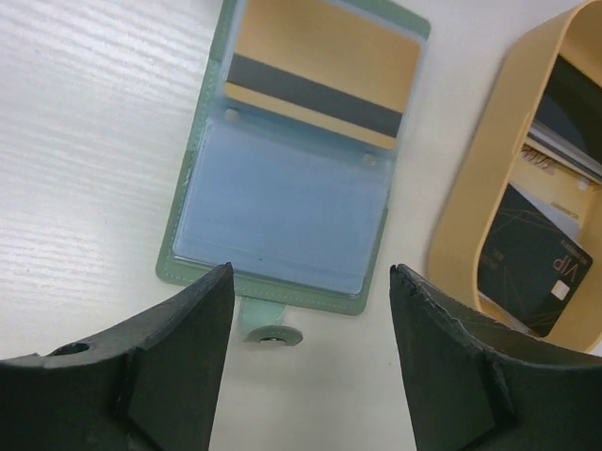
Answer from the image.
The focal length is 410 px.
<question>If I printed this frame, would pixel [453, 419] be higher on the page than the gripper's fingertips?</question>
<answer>no</answer>
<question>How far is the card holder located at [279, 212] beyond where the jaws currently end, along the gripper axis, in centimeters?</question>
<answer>approx. 4.6 centimeters</answer>
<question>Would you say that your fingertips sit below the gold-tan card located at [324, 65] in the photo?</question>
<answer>yes</answer>
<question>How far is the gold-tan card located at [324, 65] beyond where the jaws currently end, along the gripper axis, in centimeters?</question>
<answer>approx. 9.4 centimeters</answer>
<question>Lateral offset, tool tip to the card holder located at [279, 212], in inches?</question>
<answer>left 0.6 inches</answer>
